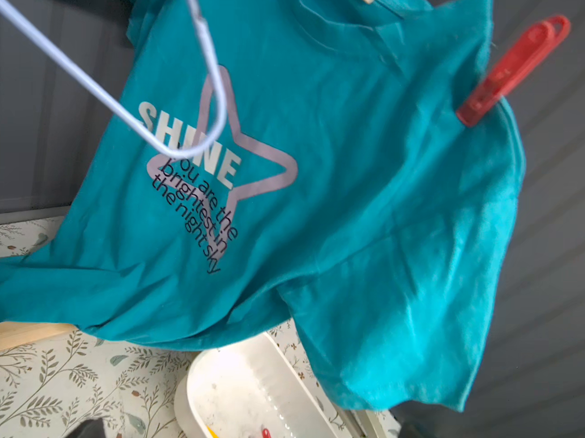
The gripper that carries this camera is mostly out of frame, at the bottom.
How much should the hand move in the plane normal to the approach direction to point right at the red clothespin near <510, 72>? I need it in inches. 5.7 inches to the right and 4.0 inches up, roughly.
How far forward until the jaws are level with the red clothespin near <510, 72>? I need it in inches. The red clothespin near <510, 72> is 5.1 inches ahead.
